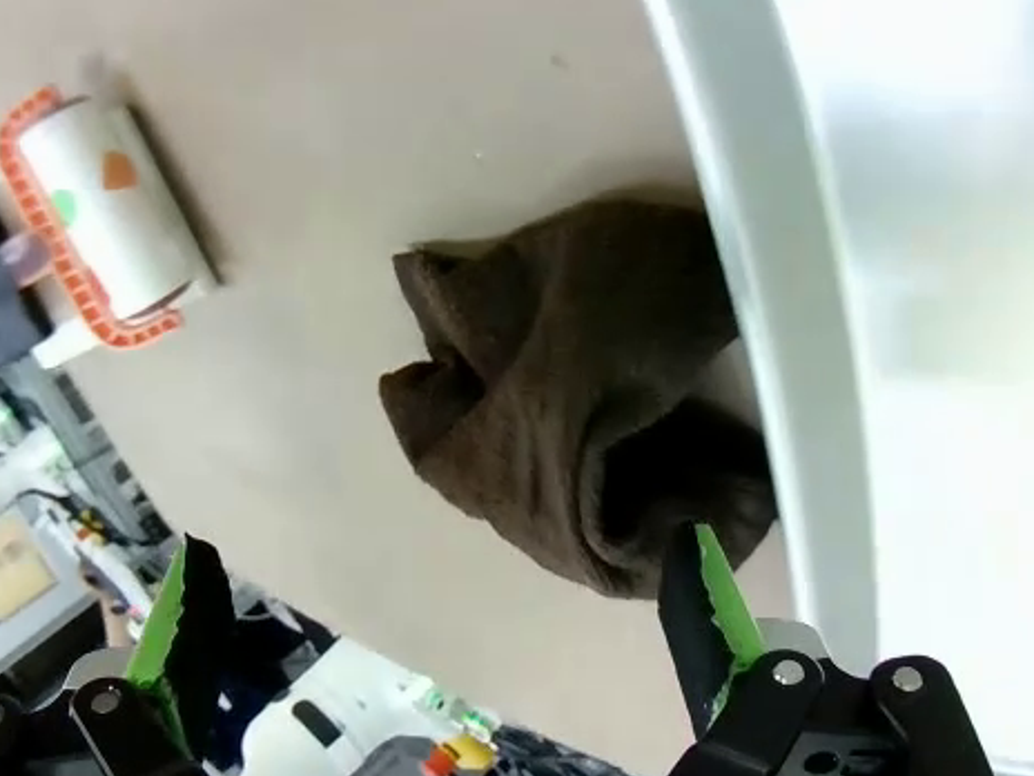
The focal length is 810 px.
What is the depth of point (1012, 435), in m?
0.157
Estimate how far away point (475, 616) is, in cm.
43.0
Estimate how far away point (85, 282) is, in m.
0.388
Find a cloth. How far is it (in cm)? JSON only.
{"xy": [580, 389], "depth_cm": 19.6}
